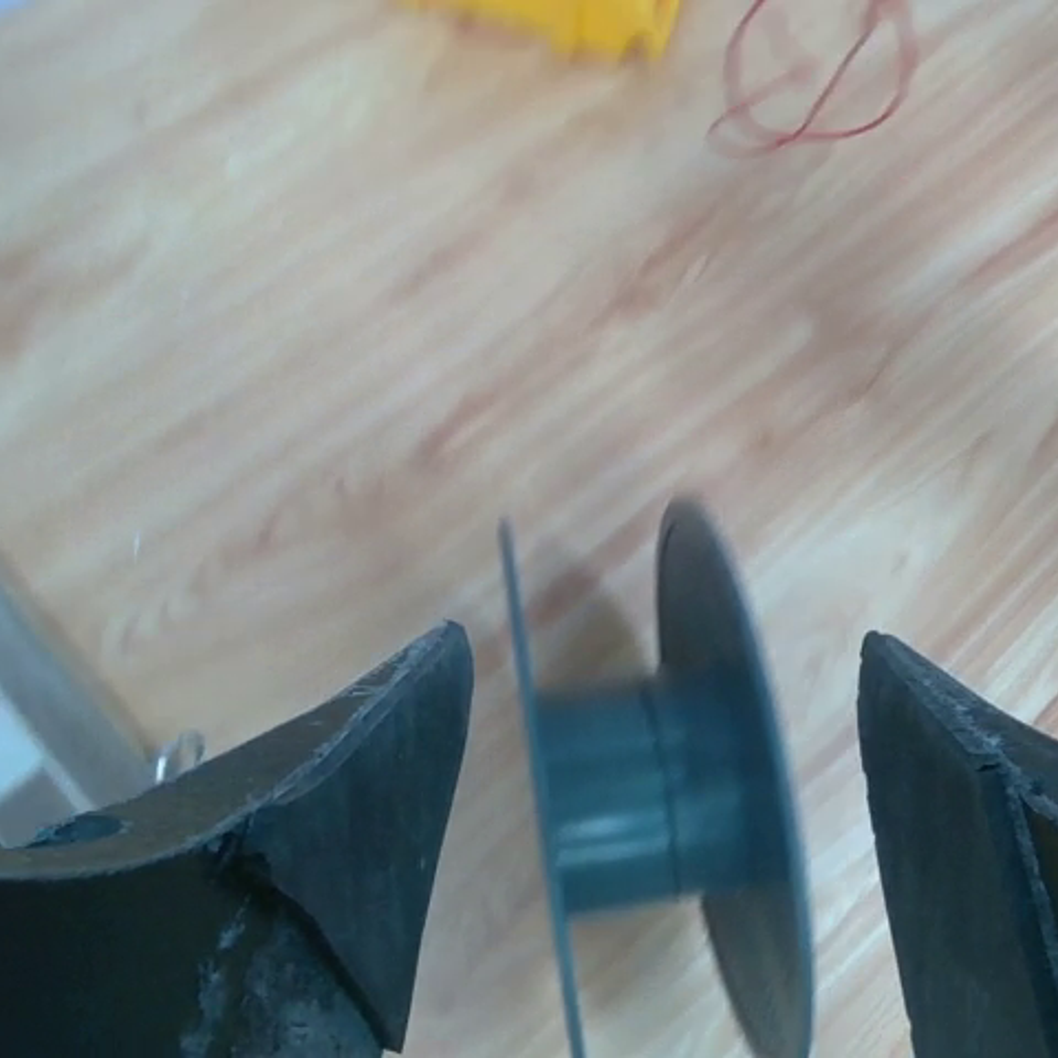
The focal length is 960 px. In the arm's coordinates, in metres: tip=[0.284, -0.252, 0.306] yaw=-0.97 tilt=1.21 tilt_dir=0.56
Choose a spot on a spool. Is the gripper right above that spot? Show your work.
Spool: pixel (655, 748)
Where the gripper would land: (613, 748)
Error right in the picture ≈ 0.012 m
Error up in the picture ≈ 0.000 m
Picture right, in the arm's axes = (cos(yaw), sin(yaw)) = (cos(-0.97), sin(-0.97)) = (0.565, -0.825)
Picture up, in the arm's axes = (-sin(yaw), cos(yaw)) = (0.825, 0.565)
Move = error right × picture right + error up × picture up = 0.012 × (0.565, -0.825) + 0.000 × (0.825, 0.565) = (0.007, -0.010) m
Goal = tip + move = (0.284, -0.252) + (0.007, -0.010) = (0.291, -0.262) m
Distance to move = √(0.007² + (-0.010)²) = 0.012 m
Lined up (within 0.02 m)? 0.012 < 0.02, so yes
